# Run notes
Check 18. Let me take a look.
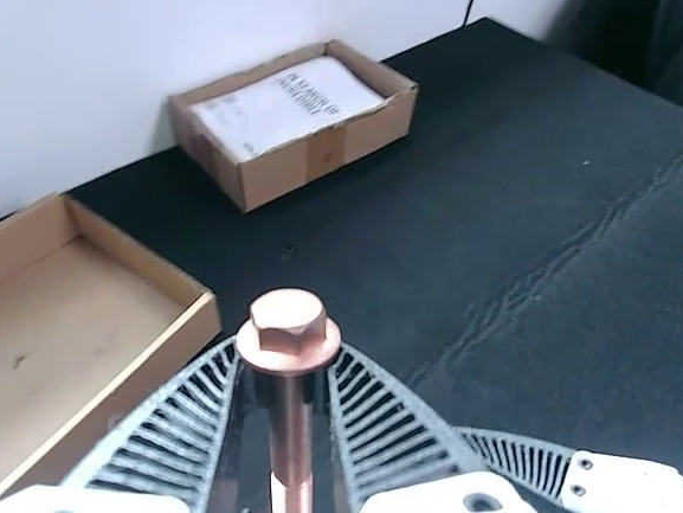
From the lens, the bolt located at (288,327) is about 0.117 m away.
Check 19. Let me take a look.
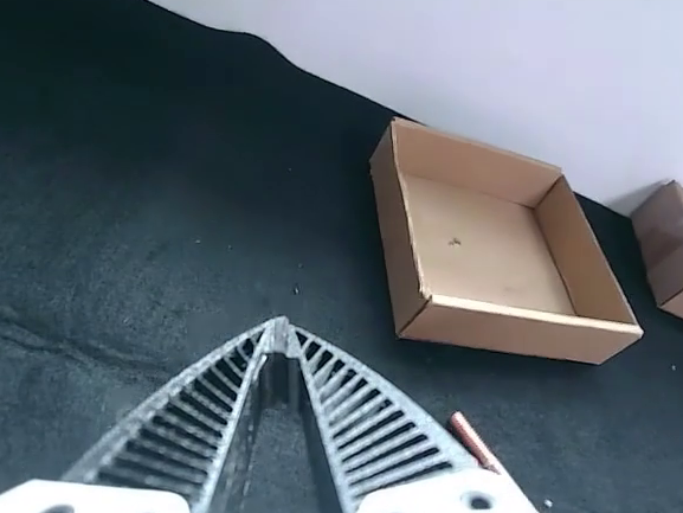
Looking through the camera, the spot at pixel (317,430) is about 0.099 m away.
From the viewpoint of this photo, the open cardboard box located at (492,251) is 0.399 m away.
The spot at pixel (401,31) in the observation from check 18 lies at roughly 0.752 m from the camera.
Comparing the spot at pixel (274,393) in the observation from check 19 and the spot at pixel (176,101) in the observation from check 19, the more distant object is the spot at pixel (176,101) in the observation from check 19.
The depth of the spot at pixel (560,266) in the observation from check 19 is 0.425 m.
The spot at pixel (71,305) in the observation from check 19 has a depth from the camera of 0.240 m.
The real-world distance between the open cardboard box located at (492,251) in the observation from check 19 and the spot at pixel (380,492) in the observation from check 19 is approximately 0.339 m.
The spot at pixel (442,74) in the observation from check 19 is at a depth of 0.436 m.
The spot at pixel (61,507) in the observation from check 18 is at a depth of 0.073 m.
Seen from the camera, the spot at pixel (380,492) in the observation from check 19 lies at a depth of 0.080 m.
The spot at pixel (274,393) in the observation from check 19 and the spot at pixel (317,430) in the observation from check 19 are 0.027 m apart.
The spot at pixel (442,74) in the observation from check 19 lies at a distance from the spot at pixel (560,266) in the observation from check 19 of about 0.177 m.
